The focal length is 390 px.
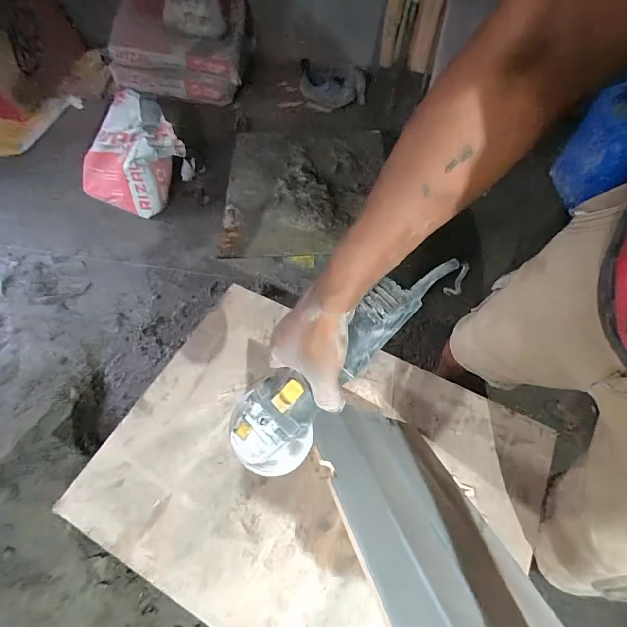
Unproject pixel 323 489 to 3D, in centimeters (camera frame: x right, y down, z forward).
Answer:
(1.9, 32.2, 70.9)

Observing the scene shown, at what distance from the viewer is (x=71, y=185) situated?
180.0 cm

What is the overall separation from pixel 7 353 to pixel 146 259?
51.9 centimetres

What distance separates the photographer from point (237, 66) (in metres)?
1.895

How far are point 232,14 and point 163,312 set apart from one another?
1.506 metres

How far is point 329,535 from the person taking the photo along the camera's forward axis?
672 mm

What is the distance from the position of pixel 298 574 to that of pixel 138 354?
87.4 centimetres

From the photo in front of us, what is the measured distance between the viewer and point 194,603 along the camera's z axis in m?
0.622

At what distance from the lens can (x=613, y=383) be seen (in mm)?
499

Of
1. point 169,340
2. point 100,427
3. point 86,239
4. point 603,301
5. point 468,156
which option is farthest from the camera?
point 86,239

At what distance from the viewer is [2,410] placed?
1.117 m

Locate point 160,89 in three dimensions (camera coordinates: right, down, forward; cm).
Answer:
(-76.7, -112.3, 193.8)

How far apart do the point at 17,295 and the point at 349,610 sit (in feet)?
4.682

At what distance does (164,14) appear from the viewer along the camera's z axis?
5.523 ft

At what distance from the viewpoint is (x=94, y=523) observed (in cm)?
69.0

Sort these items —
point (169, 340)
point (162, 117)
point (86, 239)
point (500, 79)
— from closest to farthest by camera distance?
point (500, 79)
point (169, 340)
point (162, 117)
point (86, 239)

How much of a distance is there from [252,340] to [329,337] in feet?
1.776

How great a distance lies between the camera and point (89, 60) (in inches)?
78.85

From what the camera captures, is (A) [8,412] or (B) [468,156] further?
(A) [8,412]

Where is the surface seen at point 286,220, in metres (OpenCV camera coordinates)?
(-0.074, -0.255, 1.058)

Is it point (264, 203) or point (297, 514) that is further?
point (264, 203)

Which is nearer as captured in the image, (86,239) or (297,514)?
(297,514)

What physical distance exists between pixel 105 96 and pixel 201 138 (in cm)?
90.5
